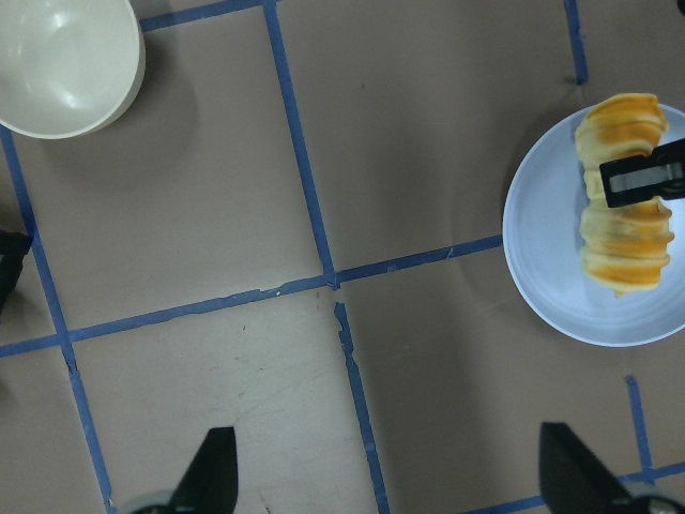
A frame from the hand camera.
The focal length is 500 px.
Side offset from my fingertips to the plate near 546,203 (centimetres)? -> Right by 16.1 centimetres.
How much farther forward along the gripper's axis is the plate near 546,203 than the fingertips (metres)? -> 0.276 metres.
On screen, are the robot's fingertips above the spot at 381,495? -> Yes.
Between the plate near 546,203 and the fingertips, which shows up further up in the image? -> The plate near 546,203.
